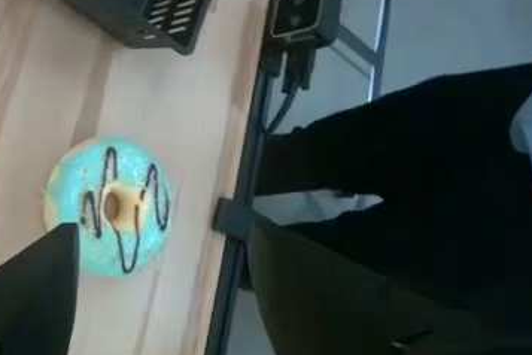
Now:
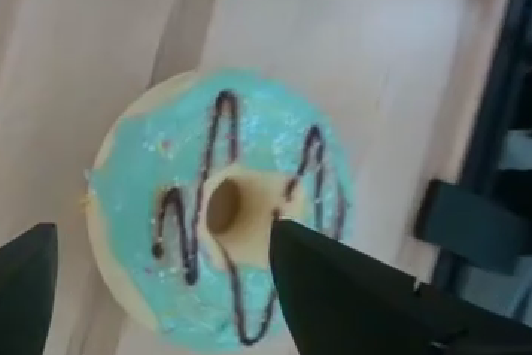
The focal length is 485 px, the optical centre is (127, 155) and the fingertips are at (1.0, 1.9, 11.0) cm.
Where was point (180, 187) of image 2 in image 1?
[92, 190]
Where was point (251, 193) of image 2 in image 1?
[124, 195]
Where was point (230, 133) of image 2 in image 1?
[113, 166]
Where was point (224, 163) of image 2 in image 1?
[111, 180]
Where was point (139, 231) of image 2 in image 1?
[74, 212]
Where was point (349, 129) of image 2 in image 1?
[174, 167]
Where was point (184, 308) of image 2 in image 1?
[95, 249]
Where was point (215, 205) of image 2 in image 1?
[107, 201]
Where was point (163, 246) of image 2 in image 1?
[85, 218]
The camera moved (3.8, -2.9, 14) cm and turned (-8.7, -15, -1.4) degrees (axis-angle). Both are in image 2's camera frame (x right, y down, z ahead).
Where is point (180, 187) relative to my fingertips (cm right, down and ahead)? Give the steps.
Same point in image 1: (92, 190)
Lens distortion: small
With the camera's turn undone = (92, 190) rotated by (8.7, 15, 1.4) degrees = (220, 116)
Shift in y = 116 - 187 = -71 px
Pixels from centre = 116 - 155 = -39 px
Depth = (focal length * move down - pixels from centre * move ahead) / shift = (485 * (-2.9) - (-39) * 14) / (-71) = (-1406.5 - (-546)) / (-71) = -860.5 / (-71) = 12.1 cm
Right of the camera = (x - centre x) * depth / focal length = (180 - 127) * 12.1 / 485 = 1.3 cm
Down from the camera = (y - centre y) * depth / focal length = (187 - 155) * 12.1 / 485 = 0.8 cm
From the fingertips = (right, down, depth) - fingertips = (1.3, 0.8, 12.1) - (1.0, 1.9, 11.0) = (0.3, -1.1, 1.1) cm
Is that point where the fingertips would close? no
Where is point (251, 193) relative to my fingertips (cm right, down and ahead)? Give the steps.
Same point in image 1: (124, 195)
Lens distortion: small
With the camera's turn undone = (124, 195) rotated by (8.7, 15, 1.4) degrees = (254, 122)
Shift in y = 122 - 193 = -71 px
Pixels from centre = 122 - 155 = -33 px
Depth = (focal length * move down - pixels from centre * move ahead) / shift = (485 * (-2.9) - (-33) * 14) / (-71) = (-1406.5 - (-462)) / (-71) = -944.5 / (-71) = 13.3 cm
Right of the camera = (x - centre x) * depth / focal length = (251 - 127) * 13.3 / 485 = 3.4 cm
Down from the camera = (y - centre y) * depth / focal length = (193 - 155) * 13.3 / 485 = 1.0 cm
From the fingertips = (right, down, depth) - fingertips = (3.4, 1.0, 13.3) - (1.0, 1.9, 11.0) = (2.4, -0.9, 2.3) cm
Is that point where the fingertips would close? no
